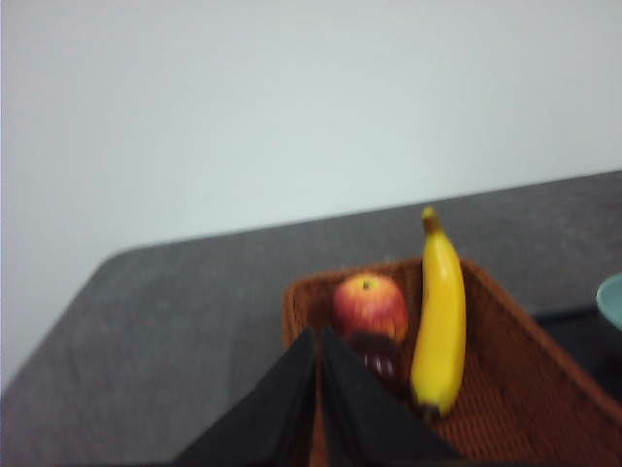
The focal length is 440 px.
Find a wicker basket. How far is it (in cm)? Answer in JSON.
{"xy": [528, 406], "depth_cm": 32.3}
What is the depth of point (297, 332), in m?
0.377
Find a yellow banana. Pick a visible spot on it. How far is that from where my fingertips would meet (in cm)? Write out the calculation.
Where the fingertips would meet: pixel (321, 340), depth ≈ 12.3 cm
Yellow banana: pixel (437, 369), depth ≈ 33.3 cm
Ahead = object depth − fingertip depth = 33.3 − 12.3 = 21.0 cm
Right of the fingertips ≈ 8.9 cm
Down from the fingertips ≈ 7.2 cm
Straight-line distance = √(ahead² + right² + down²) = √(21.0² + 8.9² + 7.2²) = 23.9 cm
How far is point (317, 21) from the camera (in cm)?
65.1
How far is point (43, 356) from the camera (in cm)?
49.6
